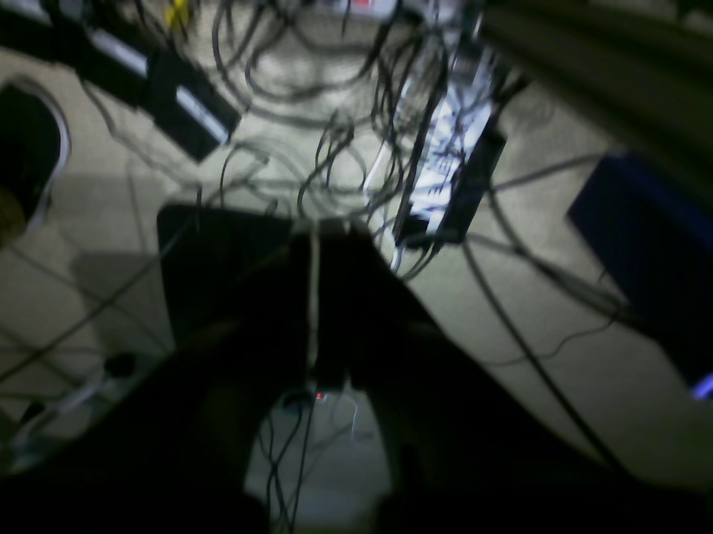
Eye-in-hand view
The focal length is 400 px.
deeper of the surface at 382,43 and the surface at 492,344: surface at 492,344
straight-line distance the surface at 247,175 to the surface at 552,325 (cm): 74.8
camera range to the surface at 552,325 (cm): 95.3
